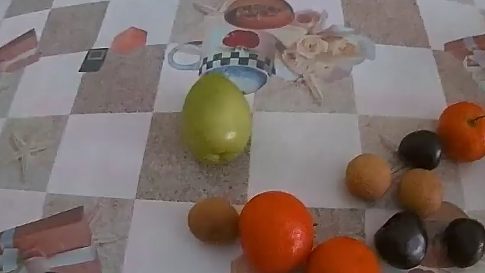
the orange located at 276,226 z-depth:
0.158 meters
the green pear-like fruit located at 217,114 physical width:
0.039 meters
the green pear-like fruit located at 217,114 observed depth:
0.189 meters
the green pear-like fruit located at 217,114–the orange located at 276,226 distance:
0.068 meters
